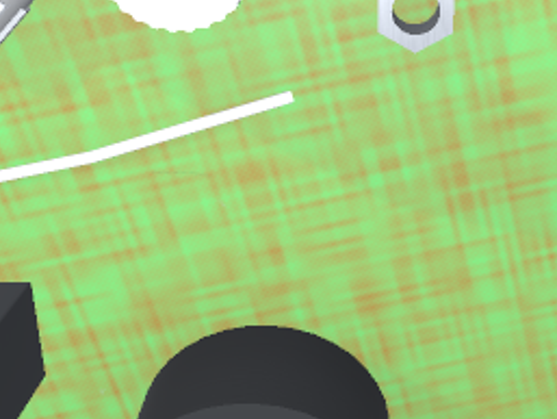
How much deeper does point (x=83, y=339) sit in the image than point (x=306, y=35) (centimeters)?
6.8
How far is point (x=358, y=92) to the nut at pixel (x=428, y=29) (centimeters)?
3.8
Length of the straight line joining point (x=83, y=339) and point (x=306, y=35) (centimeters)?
15.7
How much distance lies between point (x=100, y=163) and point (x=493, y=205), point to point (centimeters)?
14.8
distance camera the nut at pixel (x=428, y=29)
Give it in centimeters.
31.0
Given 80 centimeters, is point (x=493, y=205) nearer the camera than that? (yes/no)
yes
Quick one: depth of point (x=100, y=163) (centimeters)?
35.9
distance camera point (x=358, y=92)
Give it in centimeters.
33.5
